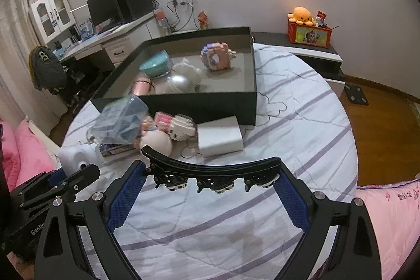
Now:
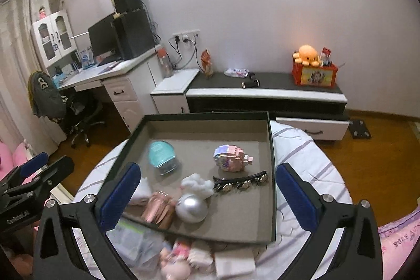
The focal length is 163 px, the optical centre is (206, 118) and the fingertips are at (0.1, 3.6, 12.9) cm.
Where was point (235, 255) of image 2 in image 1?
[219, 125]
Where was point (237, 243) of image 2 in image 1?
[221, 100]
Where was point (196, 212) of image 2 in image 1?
[183, 86]
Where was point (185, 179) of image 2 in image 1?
[176, 64]
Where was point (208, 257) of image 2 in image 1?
[190, 126]
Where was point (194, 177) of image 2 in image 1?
[184, 61]
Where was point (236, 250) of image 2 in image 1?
[220, 121]
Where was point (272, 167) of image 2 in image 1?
[254, 62]
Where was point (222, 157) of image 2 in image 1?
[209, 51]
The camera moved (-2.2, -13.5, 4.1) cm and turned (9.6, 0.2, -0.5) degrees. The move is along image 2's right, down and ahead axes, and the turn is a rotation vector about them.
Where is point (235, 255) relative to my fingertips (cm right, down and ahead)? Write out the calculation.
Same point in image 1: (219, 125)
Lens distortion: too large to triangulate
Depth by eye ≈ 14.9 cm
Right of the camera ≈ 3.7 cm
Down from the camera ≈ 17.5 cm
Offset = (right, down, depth) − fingertips = (3.7, 17.5, 14.9) − (0.1, 3.6, 12.9) = (3.6, 13.9, 2.0) cm
Between the fingers? no
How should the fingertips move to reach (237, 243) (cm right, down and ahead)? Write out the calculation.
Same point in image 1: (221, 100)
Lens distortion: too large to triangulate
Depth by eye ≈ 14.4 cm
Right of the camera ≈ 3.5 cm
Down from the camera ≈ 14.4 cm
Offset = (right, down, depth) − fingertips = (3.5, 14.4, 14.4) − (0.1, 3.6, 12.9) = (3.4, 10.8, 1.5) cm
Between the fingers? no
